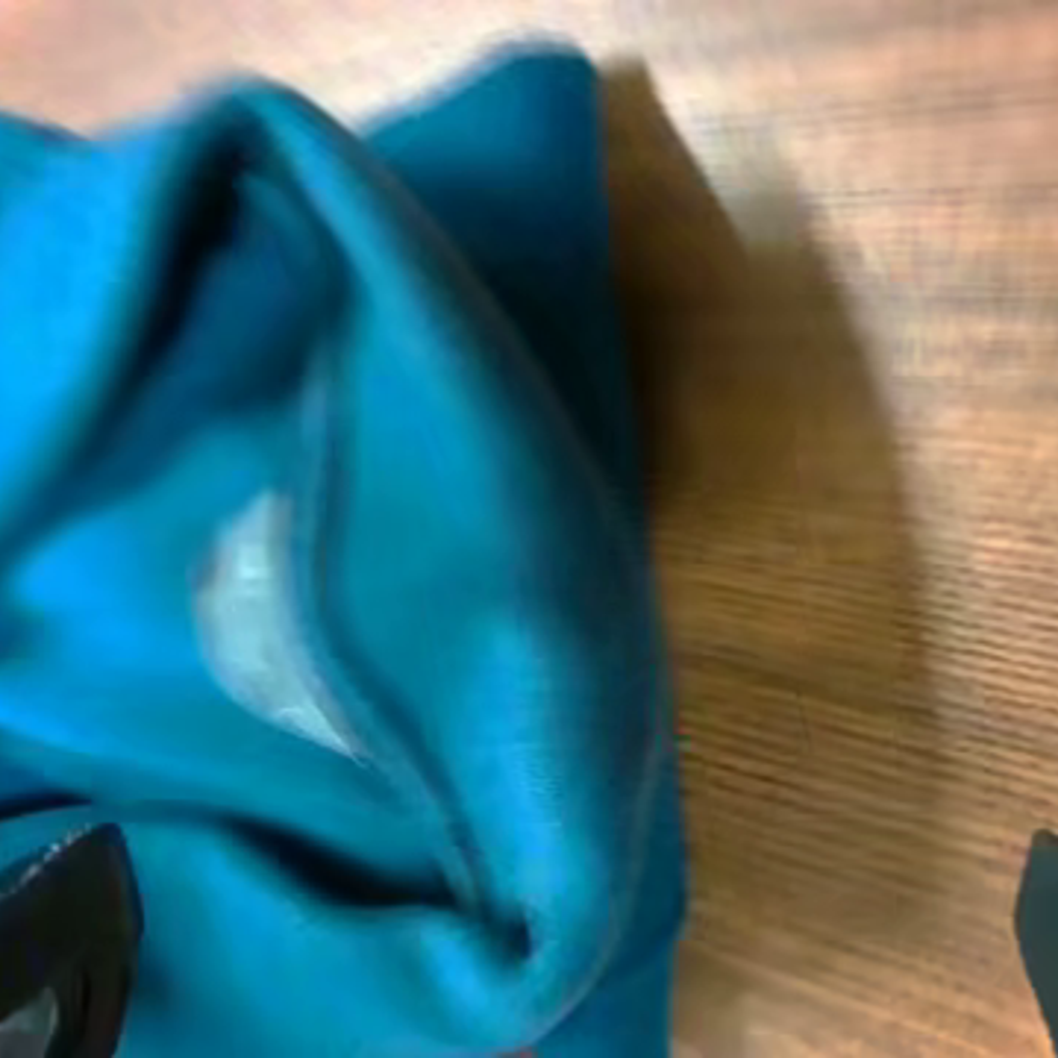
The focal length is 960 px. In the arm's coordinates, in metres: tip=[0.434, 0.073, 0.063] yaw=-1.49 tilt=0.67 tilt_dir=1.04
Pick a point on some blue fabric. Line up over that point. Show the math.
Blue fabric: pixel (36, 339)
Where the gripper would land: (834, 722)
Gap right in the image ~ -0.102 m
Gap up in the image ~ 0.059 m
Image right, in the arm's axes = (cos(yaw), sin(yaw)) = (cos(-1.49), sin(-1.49)) = (0.081, -0.997)
Image up, in the arm's axes = (-sin(yaw), cos(yaw)) = (0.997, 0.081)
Move = gap right * image right + gap up * image up = -0.102 * (0.081, -0.997) + 0.059 * (0.997, 0.081) = (0.051, 0.106) m
New position = tip + move = (0.434, 0.073) + (0.051, 0.106) = (0.485, 0.179) m
Distance to move = sqrt(0.051**2 + 0.106**2) = 0.118 m
Lined up before the move (within 0.02 m)? 0.118 >= 0.02, so no
